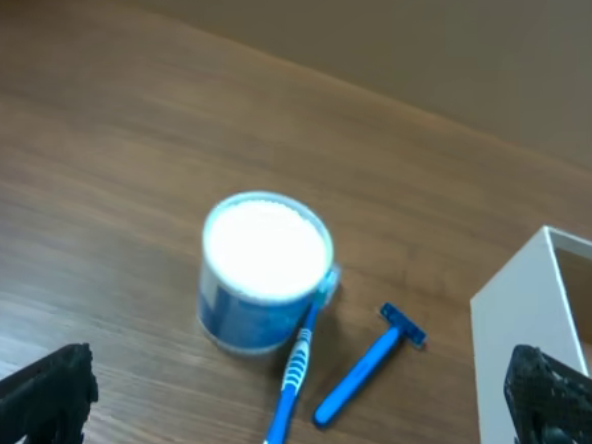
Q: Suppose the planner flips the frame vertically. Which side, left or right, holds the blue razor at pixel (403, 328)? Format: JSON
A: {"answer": "right"}
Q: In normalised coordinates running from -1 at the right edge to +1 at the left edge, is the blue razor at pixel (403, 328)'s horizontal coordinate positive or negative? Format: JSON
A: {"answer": "negative"}
